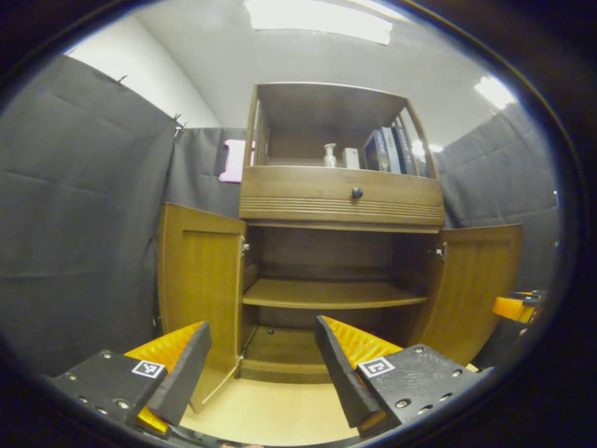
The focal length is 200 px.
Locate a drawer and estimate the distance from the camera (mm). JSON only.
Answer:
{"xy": [342, 194], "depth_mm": 477}

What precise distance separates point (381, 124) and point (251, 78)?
2067mm

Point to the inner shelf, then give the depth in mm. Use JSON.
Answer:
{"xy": [334, 294], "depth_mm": 570}

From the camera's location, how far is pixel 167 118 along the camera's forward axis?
37.49 inches

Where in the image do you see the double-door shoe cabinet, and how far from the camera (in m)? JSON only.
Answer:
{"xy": [342, 261], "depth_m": 0.800}

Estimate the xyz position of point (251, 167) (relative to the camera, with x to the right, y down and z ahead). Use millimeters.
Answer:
(-117, -168, 488)

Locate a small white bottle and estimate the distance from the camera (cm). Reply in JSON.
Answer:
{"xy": [329, 155], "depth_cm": 73.0}

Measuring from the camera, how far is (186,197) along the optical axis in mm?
992

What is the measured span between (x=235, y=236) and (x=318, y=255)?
1.440 feet

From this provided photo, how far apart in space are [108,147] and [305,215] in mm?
975

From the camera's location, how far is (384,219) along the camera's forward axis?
47.1 centimetres

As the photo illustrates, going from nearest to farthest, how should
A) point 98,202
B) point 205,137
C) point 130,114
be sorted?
point 98,202 < point 130,114 < point 205,137

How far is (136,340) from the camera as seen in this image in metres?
0.56

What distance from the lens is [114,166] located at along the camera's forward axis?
59.5cm

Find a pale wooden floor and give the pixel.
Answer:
(268,414)

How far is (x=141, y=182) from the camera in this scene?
30.54 inches

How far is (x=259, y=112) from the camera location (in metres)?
0.64

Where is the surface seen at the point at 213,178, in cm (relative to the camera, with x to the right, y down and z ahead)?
(-48.7, -31.0, 106.0)

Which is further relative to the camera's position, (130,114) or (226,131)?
(226,131)

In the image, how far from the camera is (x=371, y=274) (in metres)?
0.82

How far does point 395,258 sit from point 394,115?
0.71 m

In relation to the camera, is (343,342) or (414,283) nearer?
(343,342)
